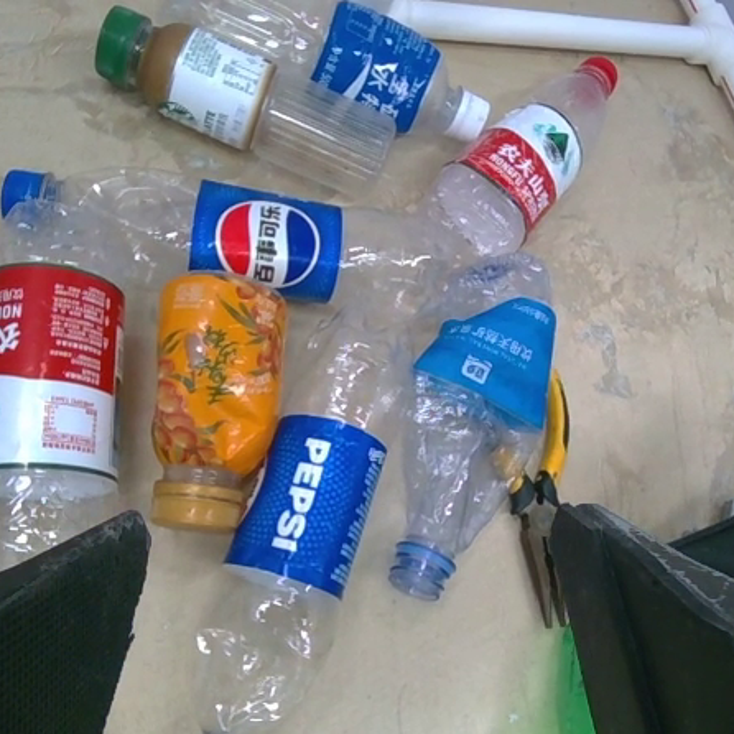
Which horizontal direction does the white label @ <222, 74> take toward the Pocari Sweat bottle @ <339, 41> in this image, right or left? right
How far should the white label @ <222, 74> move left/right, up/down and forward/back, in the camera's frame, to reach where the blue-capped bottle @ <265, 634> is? right: 38 mm, then down: 283 mm, then back: 76 mm
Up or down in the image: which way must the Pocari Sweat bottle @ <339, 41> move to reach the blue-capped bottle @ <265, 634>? down
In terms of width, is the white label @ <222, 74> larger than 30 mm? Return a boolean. true
